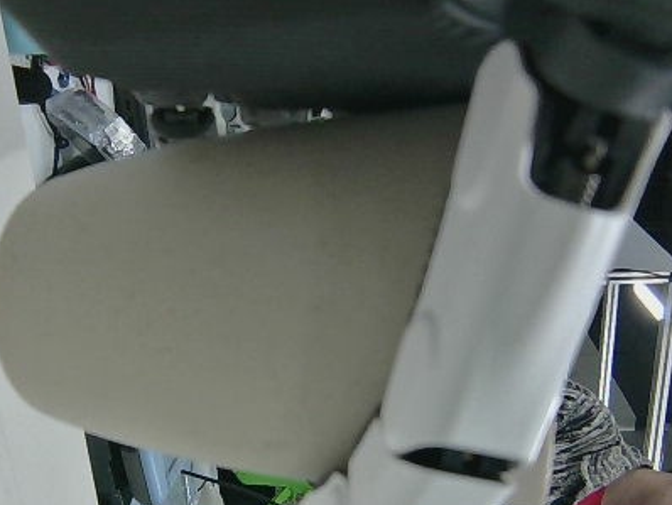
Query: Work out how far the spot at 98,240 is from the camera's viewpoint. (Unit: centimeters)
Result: 12.7 cm
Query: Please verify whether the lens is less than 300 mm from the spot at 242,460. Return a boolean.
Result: true
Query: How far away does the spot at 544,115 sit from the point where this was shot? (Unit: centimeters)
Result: 7.5 cm
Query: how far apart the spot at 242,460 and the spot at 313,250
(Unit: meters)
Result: 0.036 m
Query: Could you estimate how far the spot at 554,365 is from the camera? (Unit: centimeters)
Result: 8.6 cm
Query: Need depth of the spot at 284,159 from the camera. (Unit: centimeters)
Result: 11.8 cm
